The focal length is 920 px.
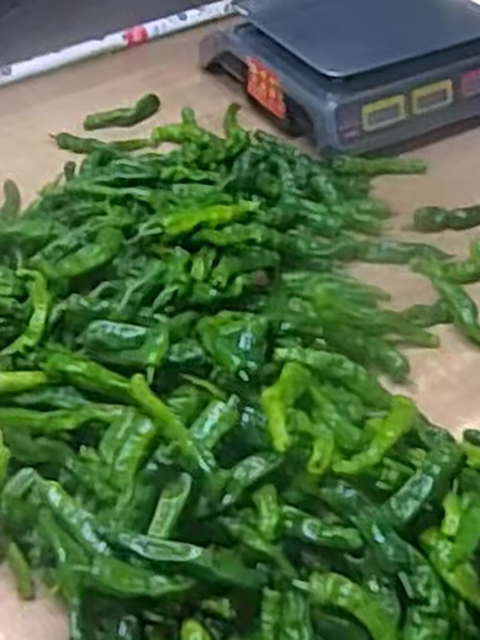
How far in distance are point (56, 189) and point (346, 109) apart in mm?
366

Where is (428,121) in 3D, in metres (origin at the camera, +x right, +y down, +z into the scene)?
(0.245, -0.259, 1.201)

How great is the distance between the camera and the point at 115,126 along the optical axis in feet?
3.964

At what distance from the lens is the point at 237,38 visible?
3.968ft

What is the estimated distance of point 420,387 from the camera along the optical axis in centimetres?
90.4

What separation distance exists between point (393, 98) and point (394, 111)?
1.8cm

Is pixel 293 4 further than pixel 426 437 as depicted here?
Yes

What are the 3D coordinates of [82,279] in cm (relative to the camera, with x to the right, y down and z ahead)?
(-16.1, -4.2, 93.2)

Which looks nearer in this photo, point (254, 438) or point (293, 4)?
point (254, 438)

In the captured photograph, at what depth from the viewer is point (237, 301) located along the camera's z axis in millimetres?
903

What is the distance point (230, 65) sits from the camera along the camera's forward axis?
127.1 centimetres

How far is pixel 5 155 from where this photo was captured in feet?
3.787

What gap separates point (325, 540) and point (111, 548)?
0.154 meters

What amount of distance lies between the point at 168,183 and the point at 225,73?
31.8 centimetres

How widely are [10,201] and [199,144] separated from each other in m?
0.246

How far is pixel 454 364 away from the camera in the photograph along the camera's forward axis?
936 mm

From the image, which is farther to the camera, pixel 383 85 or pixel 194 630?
pixel 383 85

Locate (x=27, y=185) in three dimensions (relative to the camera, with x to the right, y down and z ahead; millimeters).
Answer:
(-261, -165, 1105)

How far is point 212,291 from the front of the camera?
2.879 ft

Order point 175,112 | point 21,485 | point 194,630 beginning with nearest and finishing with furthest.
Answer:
point 194,630 → point 21,485 → point 175,112

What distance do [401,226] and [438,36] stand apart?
0.894 feet

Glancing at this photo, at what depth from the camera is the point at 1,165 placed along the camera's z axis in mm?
1136

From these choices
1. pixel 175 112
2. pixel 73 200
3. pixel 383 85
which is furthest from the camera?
pixel 175 112
